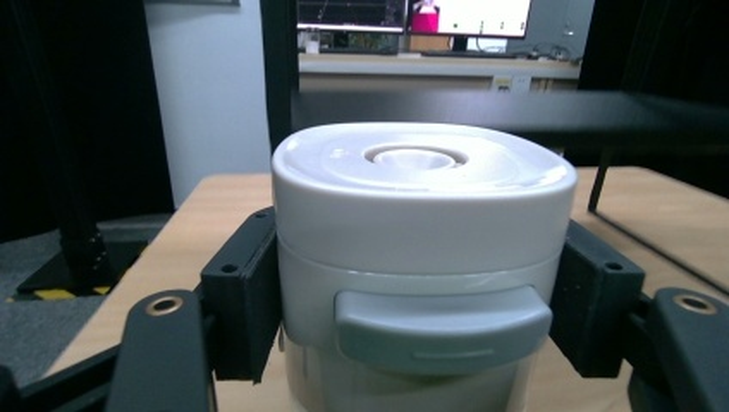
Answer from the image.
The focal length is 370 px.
Please report how much more distance separates the camera from the point at (329, 60) than from the point at (501, 321). (Unit: centimetres) Round it.

~151 cm

Out of the canister at pixel (420, 258) and the point at (86, 265), which one is the farther away?

the point at (86, 265)

how far is the point at (710, 258) from the canister at pixel (420, 258) in real life
(Unit: centimetres) Round it.

~52 cm

In this image, which is closer: the point at (664, 23) or the point at (246, 340)?

the point at (246, 340)

What is the direct line distance between the point at (664, 23) and the point at (86, 265)? (Unit: centimetres) Round it.

~222 cm

What distance is the point at (710, 258) from the camera at? (Unit: centimetres) Round it.

~42 cm

